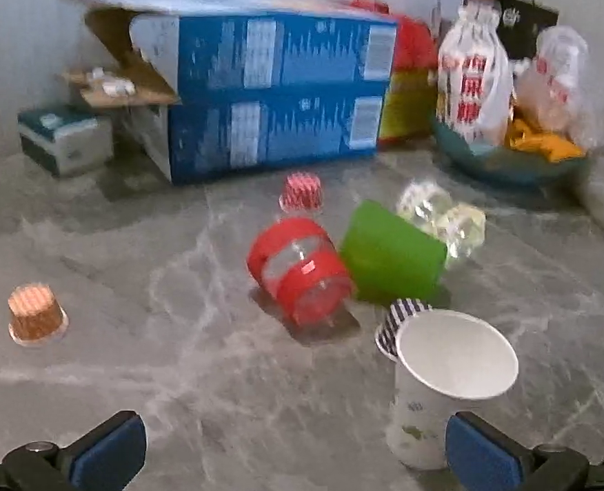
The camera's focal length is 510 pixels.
further back: the spot at pixel (59, 167) or the spot at pixel (457, 449): the spot at pixel (59, 167)
depth reading for the spot at pixel (454, 241): 0.458 m
the spot at pixel (491, 237) distance from the spot at pixel (457, 449): 0.460 m
the spot at pixel (79, 145) distance to camera: 0.602 m
the spot at pixel (590, 329) depth estimate: 0.424 m
camera depth of the spot at pixel (491, 237): 0.553 m
